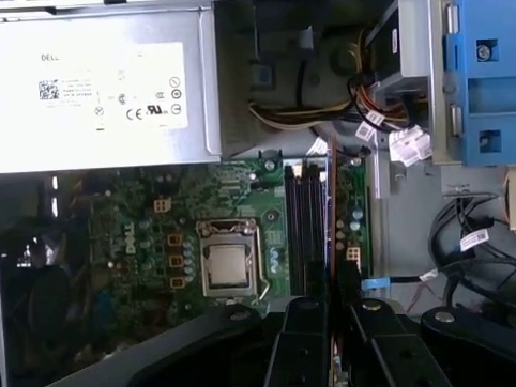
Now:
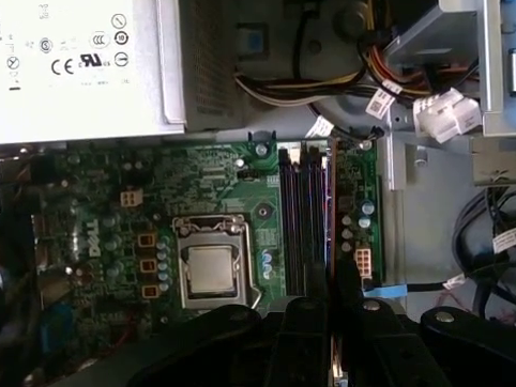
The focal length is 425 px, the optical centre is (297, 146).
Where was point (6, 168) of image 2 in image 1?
[63, 181]
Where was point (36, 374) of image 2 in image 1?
[85, 351]
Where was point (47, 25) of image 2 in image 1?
[124, 84]
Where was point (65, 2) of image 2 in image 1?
[137, 69]
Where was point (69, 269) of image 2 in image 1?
[110, 264]
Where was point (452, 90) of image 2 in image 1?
[416, 127]
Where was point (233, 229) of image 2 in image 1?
[246, 231]
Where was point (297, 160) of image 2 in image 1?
[299, 175]
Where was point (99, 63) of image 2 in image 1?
[160, 112]
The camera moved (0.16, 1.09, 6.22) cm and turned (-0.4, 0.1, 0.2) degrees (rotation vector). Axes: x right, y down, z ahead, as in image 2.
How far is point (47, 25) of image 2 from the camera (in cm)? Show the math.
Same point in image 1: (124, 84)
Lens distortion: small
Without the rotation = (124, 84) rotated by (0.4, -0.1, -0.2) degrees = (123, 82)
Disparity in x = 123 − 47 = 76 px
Pixels from centre = 123 − 297 = -174 px
Depth = (focal length × move right − pixels from centre × move ahead) ÷ disparity = (425 × 0.16 − (-174) × 6.22) ÷ 76 = (68 − (-1082.28)) ÷ 76 = 1150.28 ÷ 76 = 15.1 cm
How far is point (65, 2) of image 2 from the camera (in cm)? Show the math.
Same point in image 1: (137, 69)
Lens distortion: small
Without the rotation = (137, 69) rotated by (0.4, -0.1, -0.2) degrees = (136, 66)
Disparity in x = 136 − 65 = 71 px
Pixels from centre = 136 − 297 = -161 px
Depth = (focal length × move right − pixels from centre × move ahead) ÷ disparity = (425 × 0.16 − (-161) × 6.22) ÷ 71 = (68 − (-1001.42)) ÷ 71 = 1069.42 ÷ 71 = 15.1 cm
